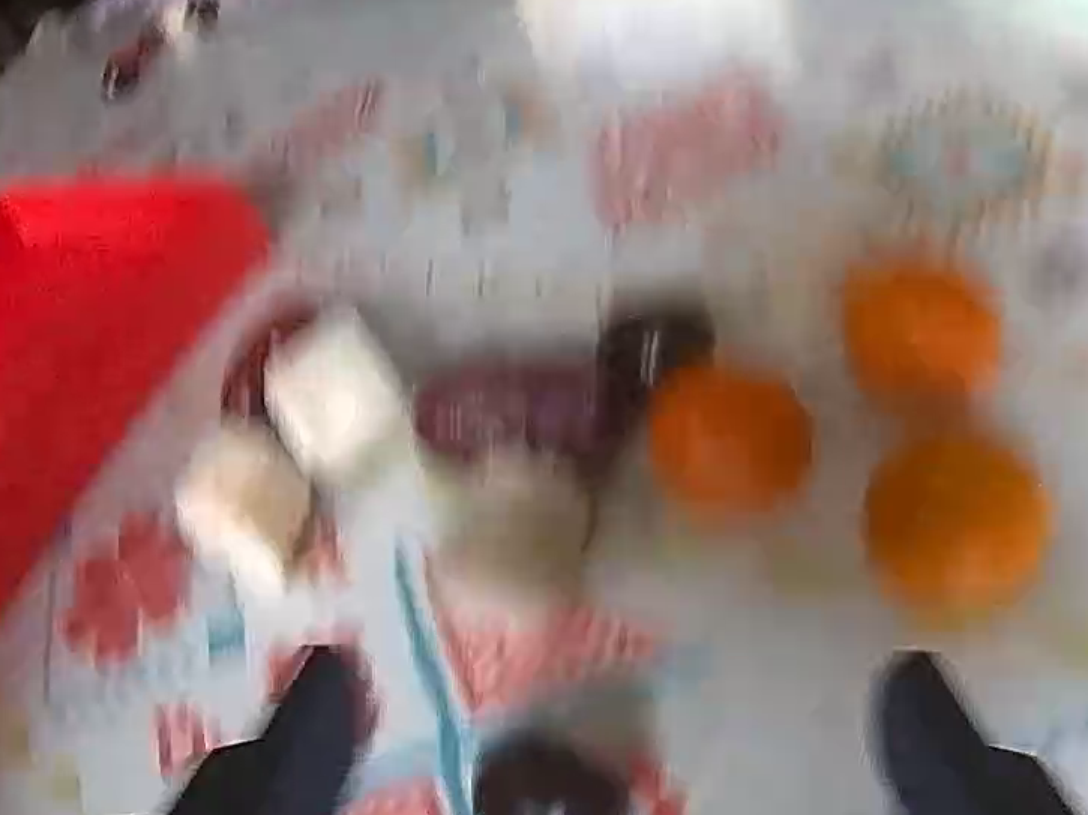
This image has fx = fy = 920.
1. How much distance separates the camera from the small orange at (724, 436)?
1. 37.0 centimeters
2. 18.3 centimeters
2.
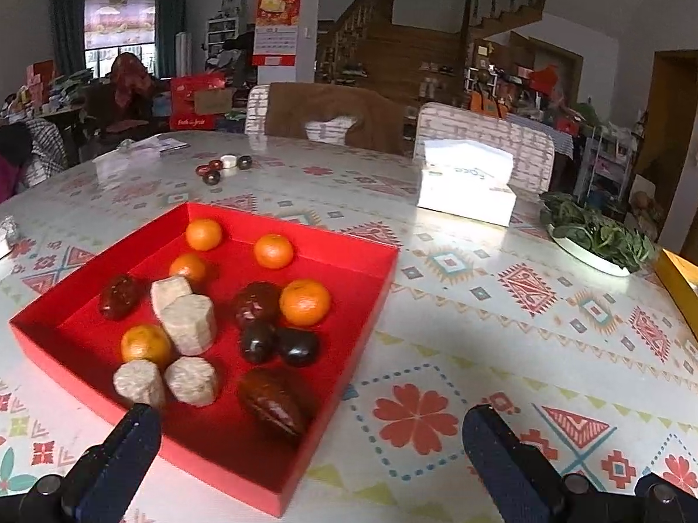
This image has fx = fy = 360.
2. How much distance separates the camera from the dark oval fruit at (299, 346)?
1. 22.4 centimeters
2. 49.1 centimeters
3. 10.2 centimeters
1.
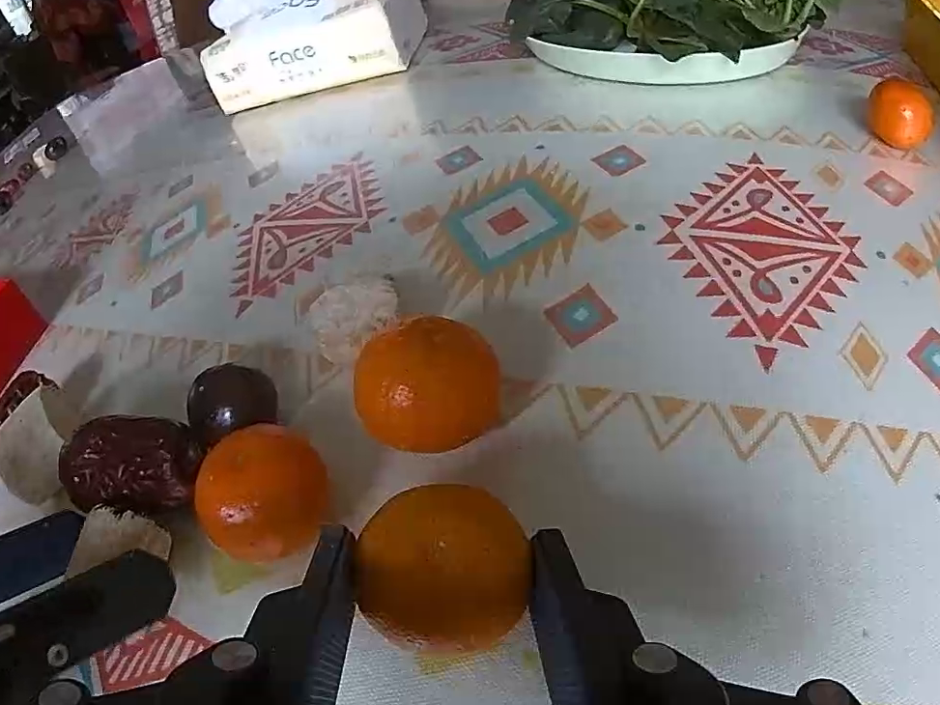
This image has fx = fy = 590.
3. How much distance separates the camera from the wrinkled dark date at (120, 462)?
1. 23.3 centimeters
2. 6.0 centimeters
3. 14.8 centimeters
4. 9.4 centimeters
3.
